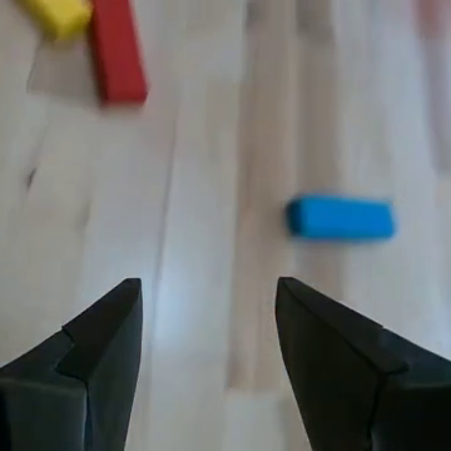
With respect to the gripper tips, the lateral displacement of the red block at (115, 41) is 41 mm left.
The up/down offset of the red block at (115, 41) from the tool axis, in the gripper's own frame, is 74 mm up.
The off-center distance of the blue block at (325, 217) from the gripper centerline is 88 mm right.
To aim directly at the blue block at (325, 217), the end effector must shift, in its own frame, down.
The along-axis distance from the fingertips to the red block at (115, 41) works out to 163 mm.
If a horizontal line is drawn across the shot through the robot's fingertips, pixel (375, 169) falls above it.
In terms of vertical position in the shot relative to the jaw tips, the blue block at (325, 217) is further up.
